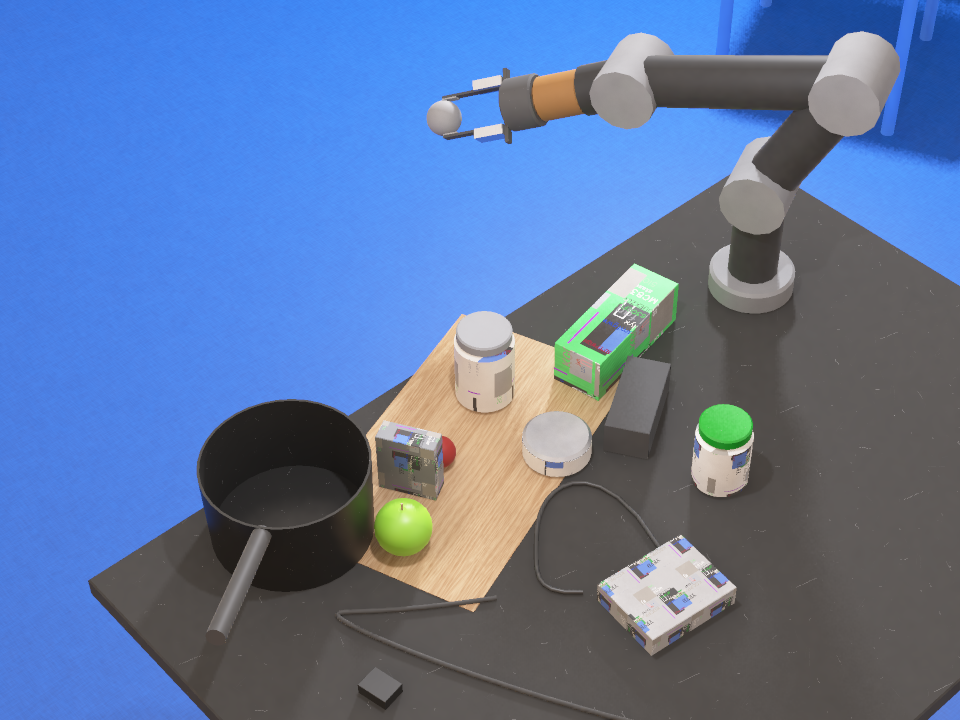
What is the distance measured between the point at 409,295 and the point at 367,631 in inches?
62.15

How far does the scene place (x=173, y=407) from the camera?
10.911ft

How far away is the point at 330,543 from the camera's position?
2.024 meters

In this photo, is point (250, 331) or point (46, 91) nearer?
point (250, 331)

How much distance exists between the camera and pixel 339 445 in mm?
2146

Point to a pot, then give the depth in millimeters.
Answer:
(285, 488), 2169 millimeters

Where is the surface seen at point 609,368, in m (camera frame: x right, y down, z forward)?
(0.163, 0.011, 2.255)

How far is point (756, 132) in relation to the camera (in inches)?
153.12

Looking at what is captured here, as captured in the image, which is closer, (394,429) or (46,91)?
(394,429)

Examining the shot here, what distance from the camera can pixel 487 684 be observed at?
1970 mm

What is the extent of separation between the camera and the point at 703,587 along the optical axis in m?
2.023

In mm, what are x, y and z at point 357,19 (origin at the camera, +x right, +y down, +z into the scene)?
(-287, -799, 4213)

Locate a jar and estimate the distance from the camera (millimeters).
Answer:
[484,361], 2190 millimeters

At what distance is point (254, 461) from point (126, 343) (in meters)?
1.351

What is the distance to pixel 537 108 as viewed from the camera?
2359 mm

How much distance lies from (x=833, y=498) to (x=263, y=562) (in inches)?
26.88

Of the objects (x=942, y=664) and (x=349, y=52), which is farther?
(x=349, y=52)

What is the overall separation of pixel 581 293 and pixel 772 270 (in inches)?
10.05

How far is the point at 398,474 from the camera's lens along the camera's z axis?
2.145m
